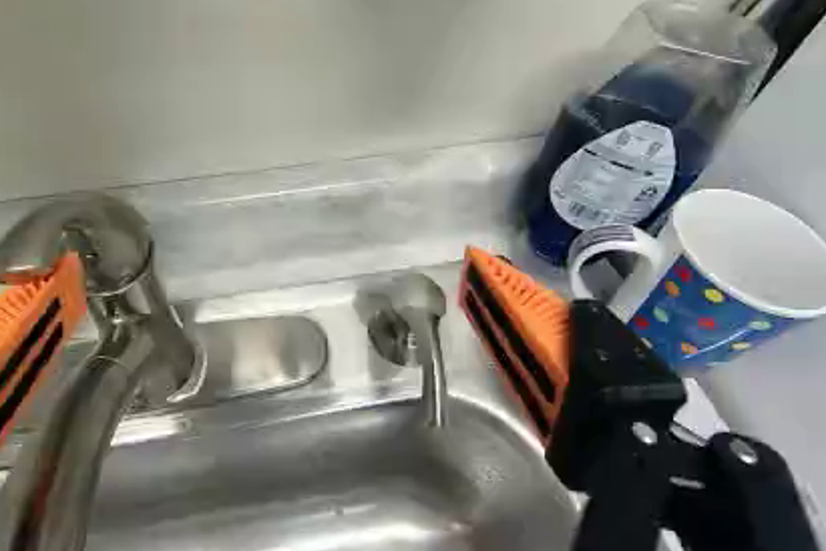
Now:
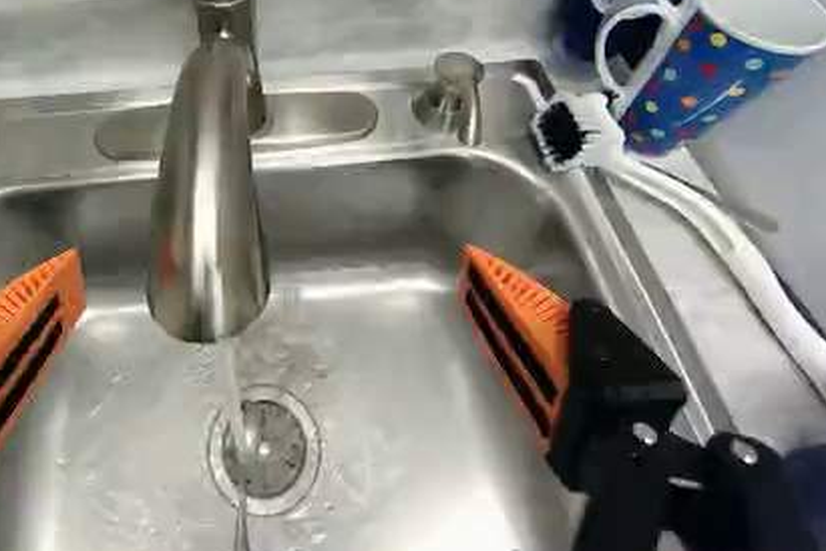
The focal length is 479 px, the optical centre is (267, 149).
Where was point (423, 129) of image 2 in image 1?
[384, 365]
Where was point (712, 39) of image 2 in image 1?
[706, 294]
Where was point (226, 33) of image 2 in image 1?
[119, 315]
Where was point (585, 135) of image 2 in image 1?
hidden
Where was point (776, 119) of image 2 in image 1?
[789, 360]
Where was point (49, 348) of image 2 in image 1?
on the gripper
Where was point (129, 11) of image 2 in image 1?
hidden
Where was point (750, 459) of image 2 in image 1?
on the gripper
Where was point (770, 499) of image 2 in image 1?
on the gripper
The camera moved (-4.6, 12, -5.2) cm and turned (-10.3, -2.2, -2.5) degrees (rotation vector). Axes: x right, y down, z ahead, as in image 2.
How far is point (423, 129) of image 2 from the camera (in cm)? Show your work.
In image 1: (384, 365)
Lens distortion: small
Corrected for the turn = (384, 365) rotated by (10.3, 2.2, 2.5) degrees = (389, 275)
Parallax in y = 275 − 129 = 146 px
Pixels from centre = 275 − 149 = 126 px
Depth = (focal length × move down − pixels from centre × move ahead) / parallax = (479 × 12 − 126 × (-5.2)) / 146 = (5748 − (-655.2)) / 146 = 6403.2 / 146 = 43.9 cm
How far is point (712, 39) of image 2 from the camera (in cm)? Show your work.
In image 1: (706, 294)
Lens distortion: too large to triangulate
Depth by eye ≈ 32.2 cm
